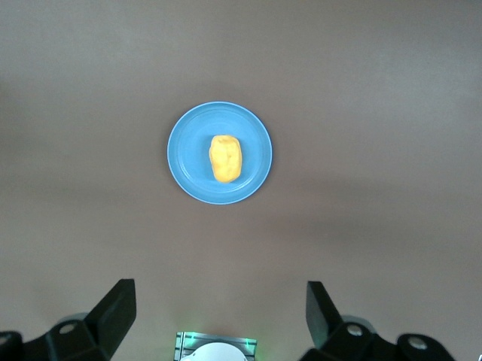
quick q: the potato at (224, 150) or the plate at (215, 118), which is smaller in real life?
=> the potato
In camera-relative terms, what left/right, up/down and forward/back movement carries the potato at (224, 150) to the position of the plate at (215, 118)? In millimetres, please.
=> 20 millimetres left / 64 millimetres up / 25 millimetres forward
